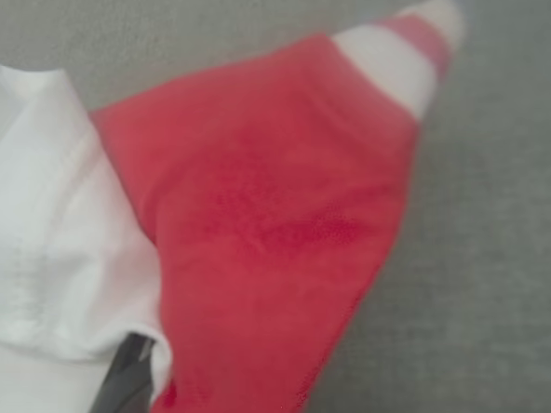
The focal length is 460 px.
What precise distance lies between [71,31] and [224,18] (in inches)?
3.11

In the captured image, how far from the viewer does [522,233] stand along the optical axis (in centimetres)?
9.1

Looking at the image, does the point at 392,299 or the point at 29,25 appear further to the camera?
the point at 29,25

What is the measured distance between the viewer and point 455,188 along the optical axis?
98 millimetres

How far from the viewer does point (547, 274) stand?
0.285 feet

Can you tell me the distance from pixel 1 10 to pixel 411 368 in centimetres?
26.6

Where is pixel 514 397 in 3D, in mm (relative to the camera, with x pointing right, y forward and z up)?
(37, 80, -31)

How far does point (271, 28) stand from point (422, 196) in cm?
6.9

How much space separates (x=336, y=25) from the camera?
0.421ft

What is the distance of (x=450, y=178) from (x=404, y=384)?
4.1cm

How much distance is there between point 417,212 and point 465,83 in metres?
0.03

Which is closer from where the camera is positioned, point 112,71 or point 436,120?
point 436,120

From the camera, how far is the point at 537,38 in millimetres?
107

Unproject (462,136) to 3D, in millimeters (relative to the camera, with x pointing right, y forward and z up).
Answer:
(37, 102, 14)

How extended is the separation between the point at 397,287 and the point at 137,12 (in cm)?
13.9

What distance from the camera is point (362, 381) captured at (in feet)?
0.29

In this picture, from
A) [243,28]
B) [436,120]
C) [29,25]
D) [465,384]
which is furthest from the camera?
[29,25]

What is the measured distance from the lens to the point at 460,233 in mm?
94

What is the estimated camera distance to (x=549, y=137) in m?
0.10

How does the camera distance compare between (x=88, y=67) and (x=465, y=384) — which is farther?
(x=88, y=67)

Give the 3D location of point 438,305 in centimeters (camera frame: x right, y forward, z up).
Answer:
(2.9, 8.9, -1.8)

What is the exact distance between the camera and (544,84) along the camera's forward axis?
10.2 cm

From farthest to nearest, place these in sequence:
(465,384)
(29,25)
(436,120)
(29,25) → (436,120) → (465,384)
